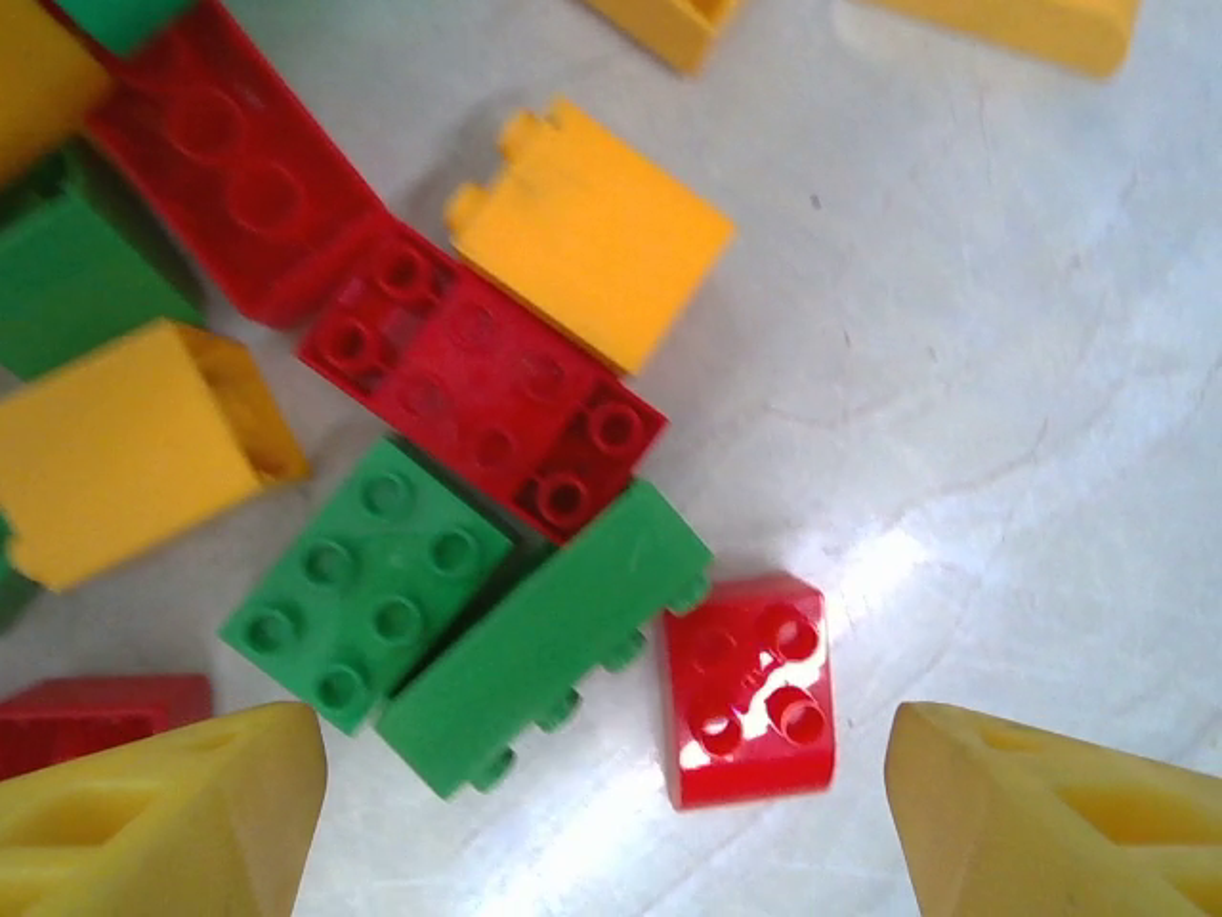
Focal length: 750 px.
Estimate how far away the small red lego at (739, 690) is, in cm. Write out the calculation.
Real size ≈ 3.2 cm
Endpoints: (665, 696), (830, 684)
Apparent size = sqrt((830 - 665)^2 + (696 - 684)^2) = 165 px
Distance = focal length * real size / apparent size = 750 * 3.2 / 165 = 14.5 cm
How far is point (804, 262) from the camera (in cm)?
16.2
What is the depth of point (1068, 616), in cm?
16.9
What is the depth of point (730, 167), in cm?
16.0
